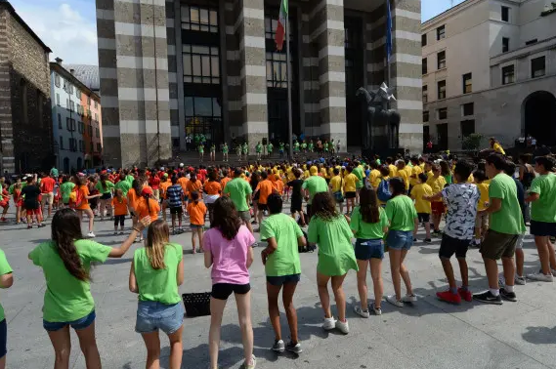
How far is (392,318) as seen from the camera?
4.59 m

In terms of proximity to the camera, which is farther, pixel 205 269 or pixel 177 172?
pixel 177 172

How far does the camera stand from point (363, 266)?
14.8 feet

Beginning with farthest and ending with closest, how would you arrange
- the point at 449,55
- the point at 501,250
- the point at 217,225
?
the point at 449,55 > the point at 501,250 > the point at 217,225

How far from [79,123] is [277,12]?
34651 mm

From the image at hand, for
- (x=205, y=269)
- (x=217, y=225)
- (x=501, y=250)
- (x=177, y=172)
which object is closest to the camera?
(x=217, y=225)

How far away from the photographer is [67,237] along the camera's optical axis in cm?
281

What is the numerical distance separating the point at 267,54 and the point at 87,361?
110 ft

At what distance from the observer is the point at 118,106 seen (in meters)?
25.6

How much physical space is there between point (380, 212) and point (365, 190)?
0.34 m

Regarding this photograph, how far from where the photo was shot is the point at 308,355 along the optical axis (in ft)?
12.5

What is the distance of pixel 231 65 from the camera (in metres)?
31.8

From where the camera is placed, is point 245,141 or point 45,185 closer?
point 45,185

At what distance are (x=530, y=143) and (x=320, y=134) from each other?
18.0 meters

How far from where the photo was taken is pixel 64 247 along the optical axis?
2.80 metres

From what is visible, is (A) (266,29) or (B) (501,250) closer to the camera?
(B) (501,250)

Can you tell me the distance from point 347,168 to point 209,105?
22.3 meters

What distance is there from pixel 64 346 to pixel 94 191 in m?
10.5

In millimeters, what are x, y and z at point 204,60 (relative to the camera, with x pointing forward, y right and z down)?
(31337, -6733, -11543)

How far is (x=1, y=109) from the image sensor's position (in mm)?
29014

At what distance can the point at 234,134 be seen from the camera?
32.0 metres

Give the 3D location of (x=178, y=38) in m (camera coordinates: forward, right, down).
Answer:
(29.91, -8.76, -12.93)

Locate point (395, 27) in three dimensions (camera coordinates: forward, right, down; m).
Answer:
(32.12, 11.32, -15.13)
